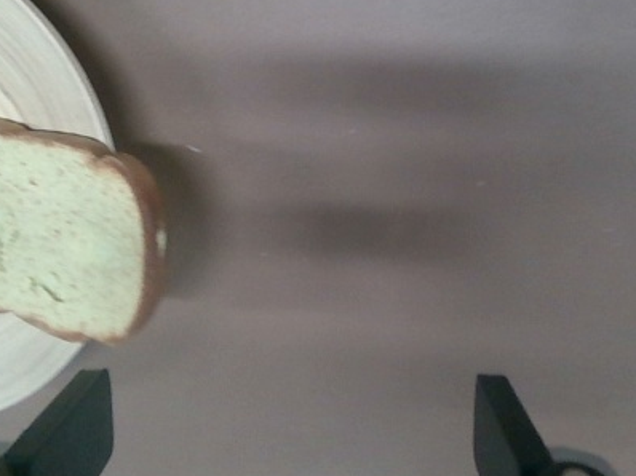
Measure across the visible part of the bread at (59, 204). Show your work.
Physical size ≈ 12.1 cm
Opposite edges: (59, 133), (59, 336)
Size in the image = 336 − 133 = 203 px
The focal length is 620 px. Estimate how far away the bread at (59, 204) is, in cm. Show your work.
Distance from the camera = focal length × physical size ÷ size in the image = 620 × 12.1 ÷ 203 = 37.0 cm
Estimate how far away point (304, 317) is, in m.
0.398
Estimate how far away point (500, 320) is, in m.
0.382
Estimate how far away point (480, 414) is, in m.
0.143
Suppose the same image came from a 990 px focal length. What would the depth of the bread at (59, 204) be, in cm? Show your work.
Distance from the camera = focal length × physical size ÷ size in the image = 990 × 12.1 ÷ 203 = 59.0 cm
